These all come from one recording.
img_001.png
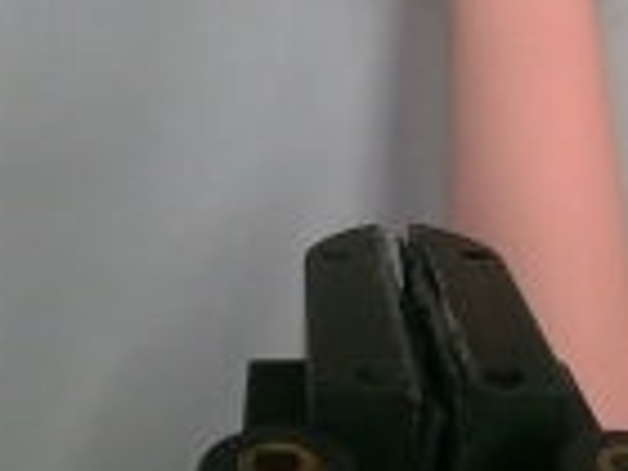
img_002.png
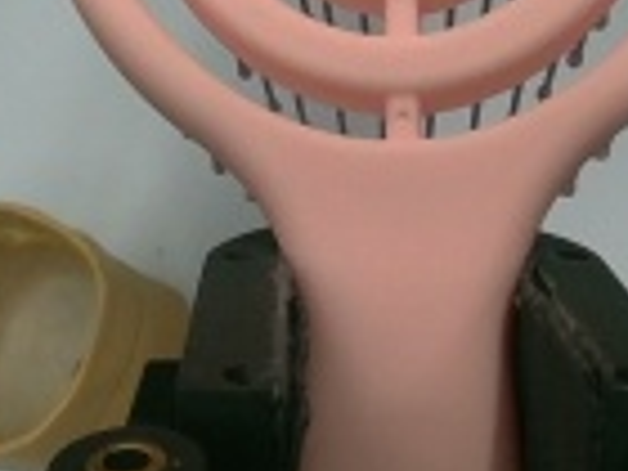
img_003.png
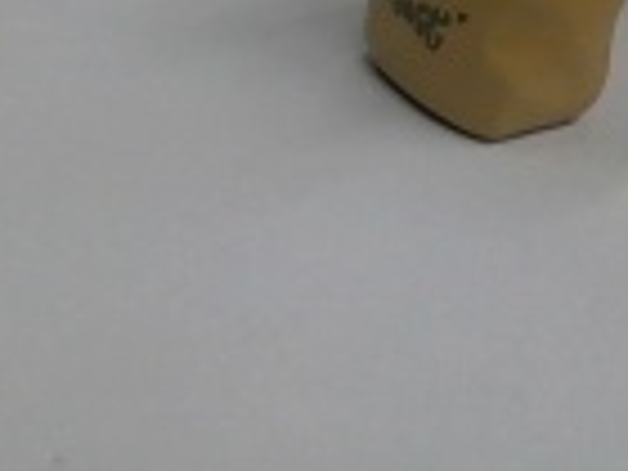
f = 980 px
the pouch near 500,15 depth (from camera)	29 cm
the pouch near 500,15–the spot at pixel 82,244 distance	14 cm
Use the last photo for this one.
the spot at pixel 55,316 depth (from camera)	23 cm
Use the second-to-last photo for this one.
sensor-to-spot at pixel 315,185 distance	9 cm
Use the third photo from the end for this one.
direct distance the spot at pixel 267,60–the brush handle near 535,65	6 cm
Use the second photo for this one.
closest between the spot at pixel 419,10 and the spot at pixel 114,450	The spot at pixel 114,450
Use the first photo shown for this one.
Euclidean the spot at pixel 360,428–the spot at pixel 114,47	12 cm
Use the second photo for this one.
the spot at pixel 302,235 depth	8 cm
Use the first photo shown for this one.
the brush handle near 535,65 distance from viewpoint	13 cm
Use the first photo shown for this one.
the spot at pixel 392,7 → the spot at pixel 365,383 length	11 cm
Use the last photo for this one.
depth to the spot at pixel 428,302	25 cm
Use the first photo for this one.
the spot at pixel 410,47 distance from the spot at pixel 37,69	7 cm
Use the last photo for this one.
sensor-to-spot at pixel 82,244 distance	25 cm
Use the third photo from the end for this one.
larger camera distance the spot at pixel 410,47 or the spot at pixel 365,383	The spot at pixel 410,47
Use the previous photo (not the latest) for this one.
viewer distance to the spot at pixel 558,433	7 cm
